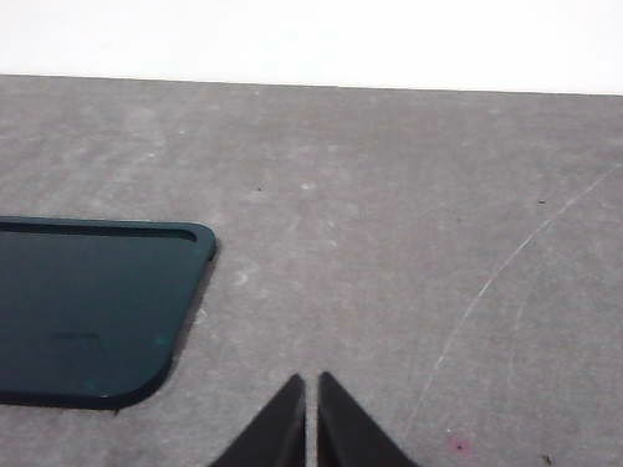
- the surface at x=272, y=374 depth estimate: 28 cm
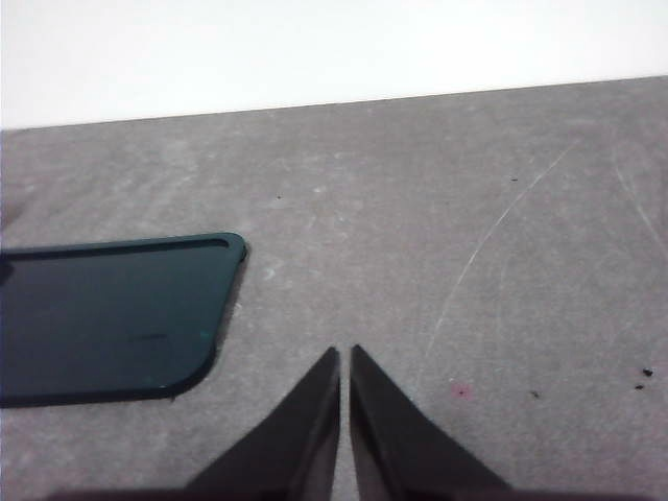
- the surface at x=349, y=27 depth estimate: 64 cm
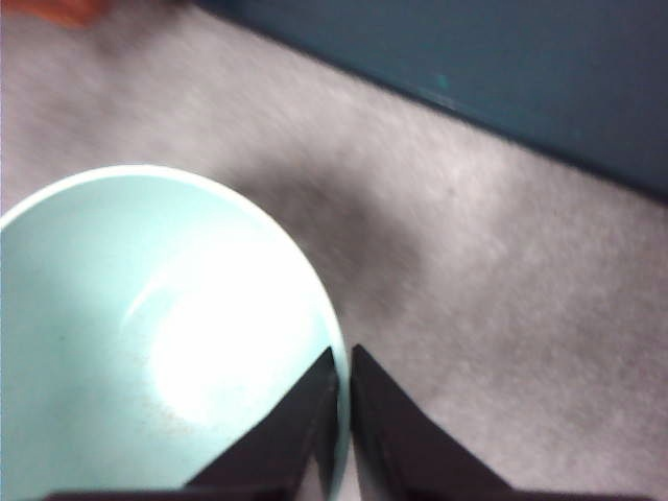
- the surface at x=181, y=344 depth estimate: 17 cm
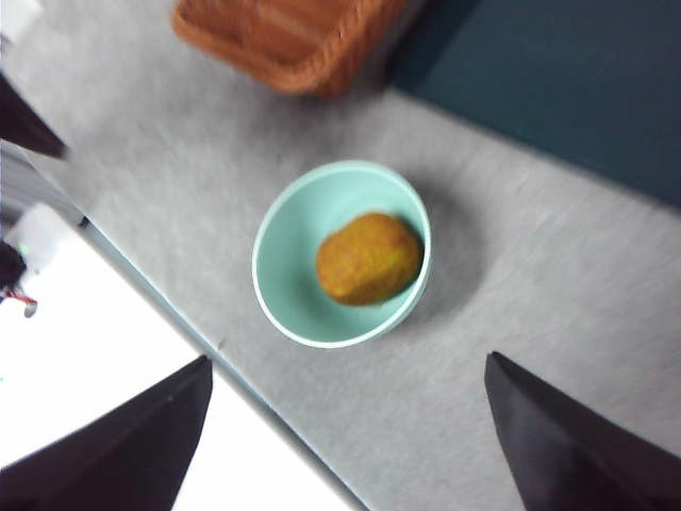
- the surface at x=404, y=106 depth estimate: 37 cm
